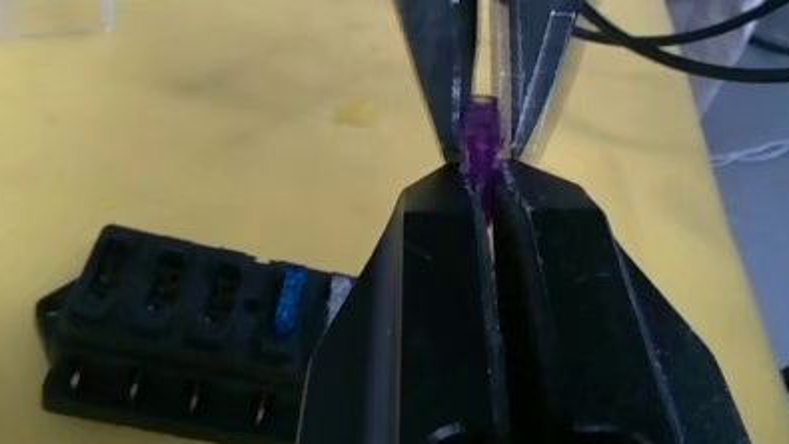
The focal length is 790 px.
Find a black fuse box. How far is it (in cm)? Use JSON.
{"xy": [188, 339], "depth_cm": 19.8}
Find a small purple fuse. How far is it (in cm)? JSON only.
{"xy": [480, 127], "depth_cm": 9.4}
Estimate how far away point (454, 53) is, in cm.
10.4
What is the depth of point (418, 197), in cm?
8.0
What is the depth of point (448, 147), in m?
0.10
